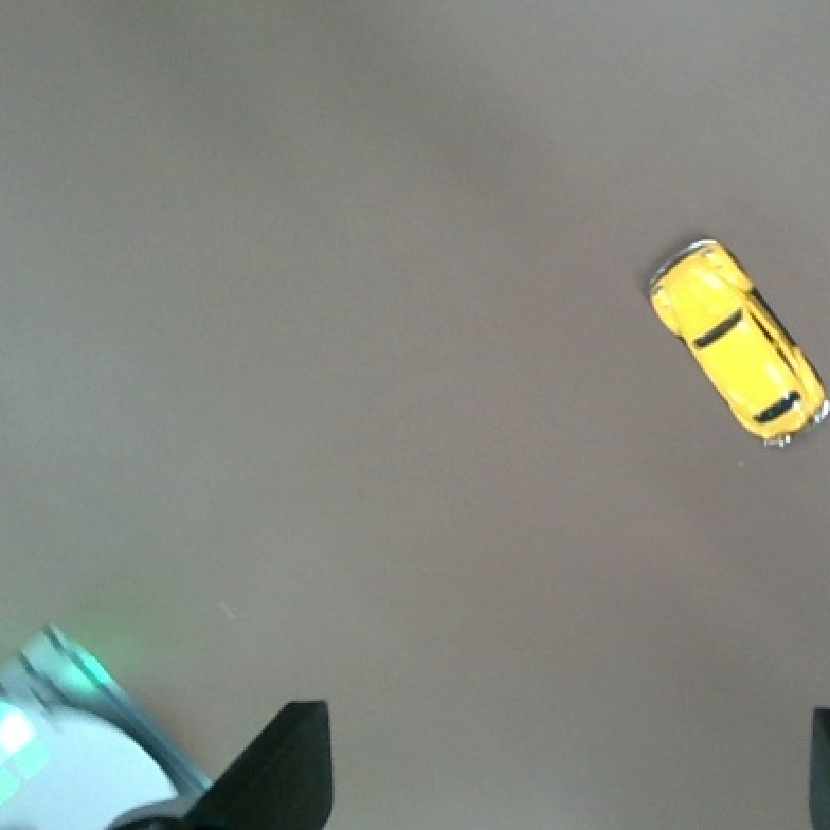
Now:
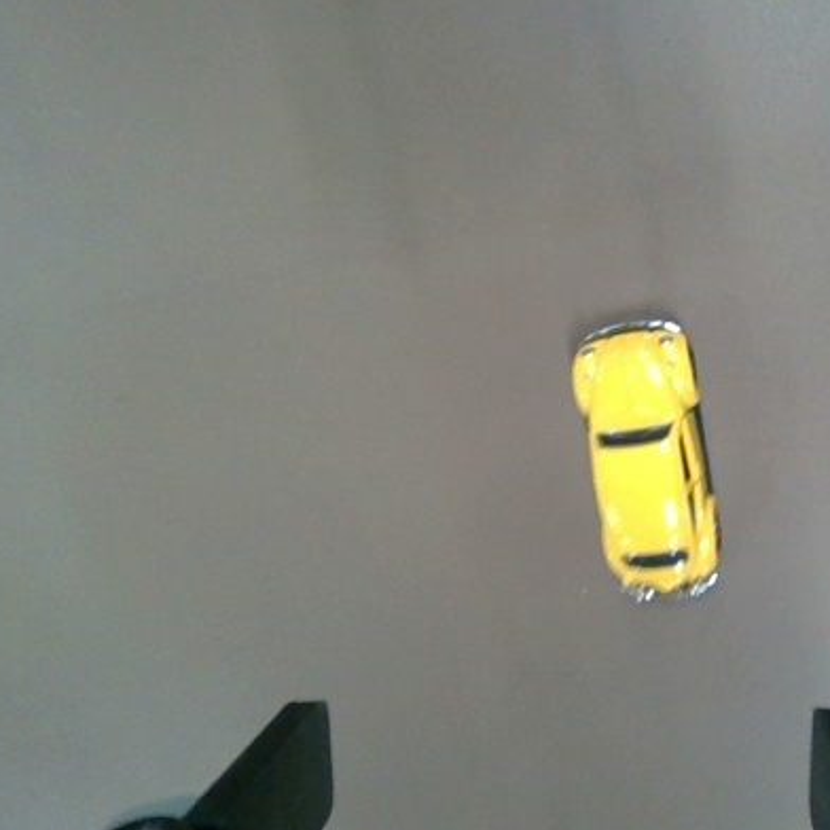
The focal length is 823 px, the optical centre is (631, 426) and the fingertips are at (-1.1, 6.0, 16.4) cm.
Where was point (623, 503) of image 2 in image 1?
[735, 381]
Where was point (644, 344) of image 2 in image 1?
[693, 263]
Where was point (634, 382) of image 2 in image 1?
[700, 293]
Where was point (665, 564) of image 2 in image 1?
[786, 408]
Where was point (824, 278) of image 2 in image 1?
[795, 151]
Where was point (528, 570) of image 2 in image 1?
[694, 466]
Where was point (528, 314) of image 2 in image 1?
[603, 287]
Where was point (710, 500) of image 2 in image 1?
[796, 350]
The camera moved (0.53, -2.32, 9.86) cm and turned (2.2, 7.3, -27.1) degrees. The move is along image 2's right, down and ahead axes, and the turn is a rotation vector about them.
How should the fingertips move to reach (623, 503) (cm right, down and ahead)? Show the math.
Same point in image 1: (735, 381)
Lens distortion: small
Corrected for the turn = (735, 381) rotated by (-2.2, -7.3, 27.1) degrees = (635, 439)
Parallax in y = 439 - 503 = -64 px
Pixels from centre = 439 - 426 = 13 px
Depth = (focal length × move down - pixels from centre × move ahead) / parallax = (823 × (-2.32) - 13 × 9.86) / (-64) = (-1909.36 - 128.18) / (-64) = -2037.54 / (-64) = 31.8 cm
Right of the camera = (x - centre x) × depth / focal length = (623 - 631) × 31.8 / 823 = -0.3 cm
Down from the camera = (y - centre y) × depth / focal length = (503 - 426) × 31.8 / 823 = 3.0 cm
Offset = (right, down, depth) - fingertips = (-0.3, 3.0, 31.8) - (-1.1, 6.0, 16.4) = (0.8, -3.0, 15.4) cm
Would closing now pinch that exact spot? no
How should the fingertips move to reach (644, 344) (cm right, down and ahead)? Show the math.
Same point in image 1: (693, 263)
Lens distortion: small
Corrected for the turn = (693, 263) rotated by (-2.2, -7.3, 27.1) degrees = (651, 317)
Parallax in y = 317 - 344 = -27 px
Pixels from centre = 317 - 426 = -109 px
Depth = (focal length × move down - pixels from centre × move ahead) / parallax = (823 × (-2.32) - (-109) × 9.86) / (-27) = (-1909.36 - (-1074.74)) / (-27) = -834.62 / (-27) = 30.9 cm
Right of the camera = (x - centre x) × depth / focal length = (644 - 631) × 30.9 / 823 = 0.5 cm
Down from the camera = (y - centre y) × depth / focal length = (344 - 426) × 30.9 / 823 = -3.1 cm
Offset = (right, down, depth) - fingertips = (0.5, -3.1, 30.9) - (-1.1, 6.0, 16.4) = (1.6, -9.1, 14.5) cm
Would closing now pinch that exact spot? no
